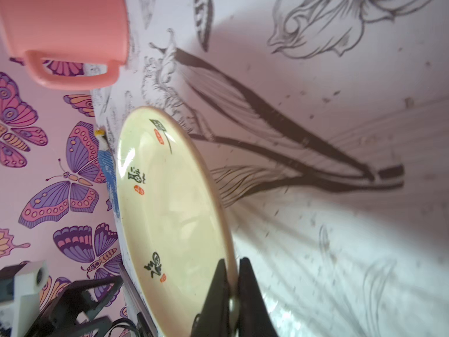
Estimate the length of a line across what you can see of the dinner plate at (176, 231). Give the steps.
True size ≈ 13.2 cm
Opposite edges: (147, 107), (196, 316)
Size in the image = √((196 − 147)² + (316 − 107)²) = 215 px
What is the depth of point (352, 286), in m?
0.103
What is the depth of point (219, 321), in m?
0.061
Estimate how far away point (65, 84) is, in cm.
23.9
